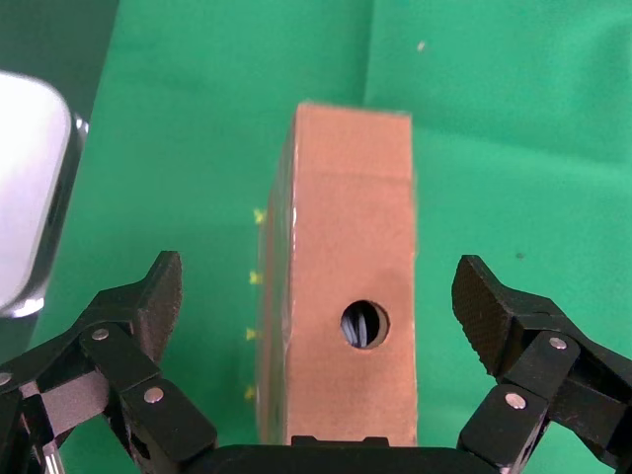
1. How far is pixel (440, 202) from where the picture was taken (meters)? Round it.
It's about 0.45 m away.
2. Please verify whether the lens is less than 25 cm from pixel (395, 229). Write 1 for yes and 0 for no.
1
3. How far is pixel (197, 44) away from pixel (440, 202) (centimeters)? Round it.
My estimate is 31 cm.
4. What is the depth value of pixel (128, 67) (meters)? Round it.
0.44 m from the camera.
